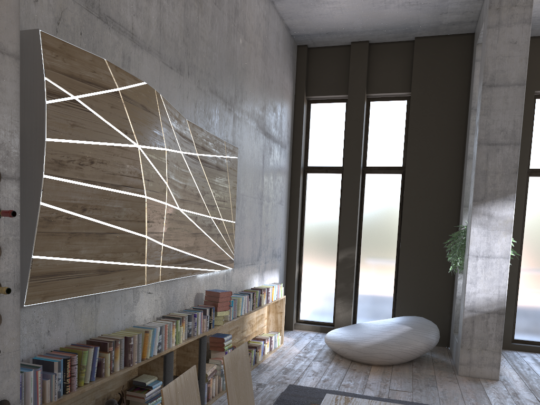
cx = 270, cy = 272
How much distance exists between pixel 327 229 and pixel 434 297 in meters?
2.25

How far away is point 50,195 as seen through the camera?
2611mm

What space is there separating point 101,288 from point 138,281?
0.45 metres

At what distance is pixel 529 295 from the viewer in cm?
788

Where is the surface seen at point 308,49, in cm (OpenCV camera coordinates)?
(68, -399, 827)

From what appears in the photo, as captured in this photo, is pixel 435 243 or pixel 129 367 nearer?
pixel 129 367

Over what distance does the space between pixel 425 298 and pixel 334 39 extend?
4690 millimetres

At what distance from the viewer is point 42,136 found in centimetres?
253

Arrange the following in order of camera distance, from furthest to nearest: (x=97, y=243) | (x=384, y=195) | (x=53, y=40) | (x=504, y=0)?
(x=384, y=195), (x=504, y=0), (x=97, y=243), (x=53, y=40)

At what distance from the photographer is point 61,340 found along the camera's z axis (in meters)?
3.06

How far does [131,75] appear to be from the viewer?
3.14 meters

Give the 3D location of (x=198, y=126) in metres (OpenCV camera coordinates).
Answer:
(-0.72, -1.46, 4.63)

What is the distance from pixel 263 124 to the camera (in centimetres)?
673

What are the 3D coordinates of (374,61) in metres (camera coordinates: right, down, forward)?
(1.80, -3.62, 7.97)

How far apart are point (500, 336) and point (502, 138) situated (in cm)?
255

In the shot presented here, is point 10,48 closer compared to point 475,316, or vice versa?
point 10,48

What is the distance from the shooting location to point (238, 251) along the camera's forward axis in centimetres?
611

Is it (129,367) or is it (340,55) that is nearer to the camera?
(129,367)

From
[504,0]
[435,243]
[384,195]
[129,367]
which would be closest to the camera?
[129,367]

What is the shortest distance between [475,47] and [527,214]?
2.84 meters

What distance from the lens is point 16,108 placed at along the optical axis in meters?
2.20

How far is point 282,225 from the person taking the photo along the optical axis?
810 cm

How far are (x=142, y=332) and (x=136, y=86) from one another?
5.80 feet
